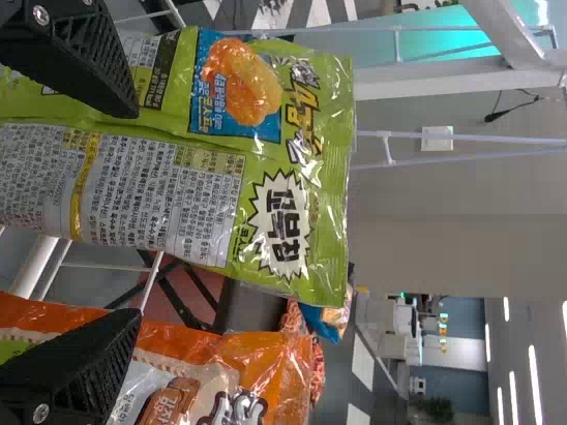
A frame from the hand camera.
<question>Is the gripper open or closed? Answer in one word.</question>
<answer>Open</answer>
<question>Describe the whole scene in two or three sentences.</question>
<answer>Two black ridged gripper fingers reach toward packaged snacks on a white wire rack, including a shiny green bag with Korean text and an orange bag below it. The view is turned on its side, and a large indoor space with bright strip lights, grey surfaces and a black-and-white patterned floor can be seen behind the rack.</answer>
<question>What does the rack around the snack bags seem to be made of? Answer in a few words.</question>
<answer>White-coated metal wire</answer>
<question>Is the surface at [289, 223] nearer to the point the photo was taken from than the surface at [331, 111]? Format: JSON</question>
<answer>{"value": true}</answer>
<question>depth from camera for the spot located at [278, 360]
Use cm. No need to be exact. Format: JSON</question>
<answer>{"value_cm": 18}</answer>
